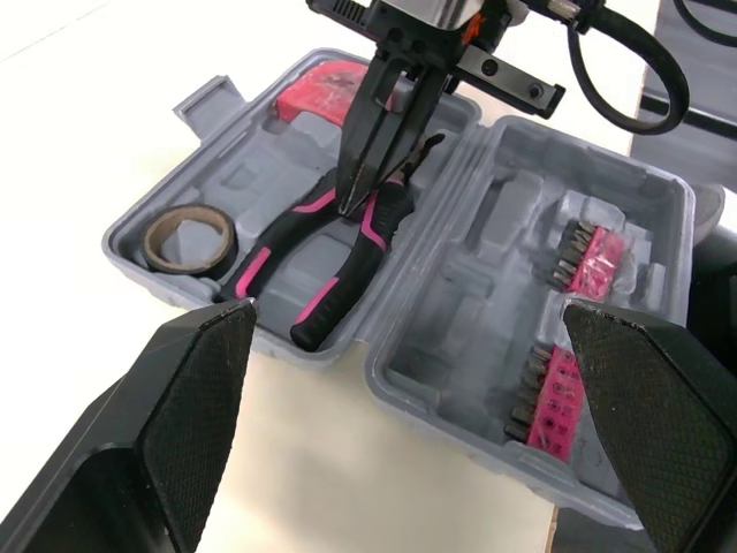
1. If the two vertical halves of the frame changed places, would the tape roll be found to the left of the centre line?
no
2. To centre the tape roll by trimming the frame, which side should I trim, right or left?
right
